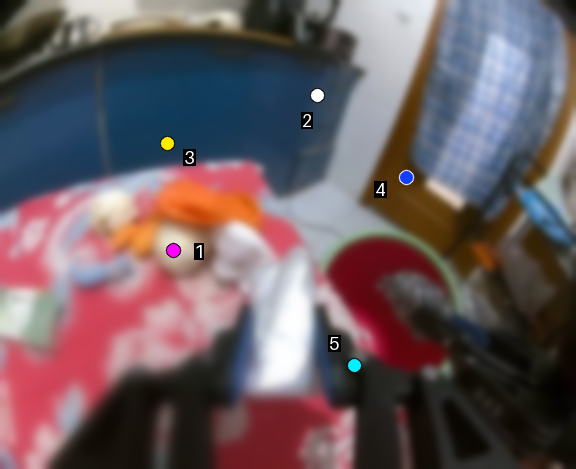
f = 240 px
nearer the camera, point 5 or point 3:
Point 5.
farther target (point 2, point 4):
Point 4.
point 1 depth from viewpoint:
190 millimetres.
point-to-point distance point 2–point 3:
710 millimetres.
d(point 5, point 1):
174 millimetres.
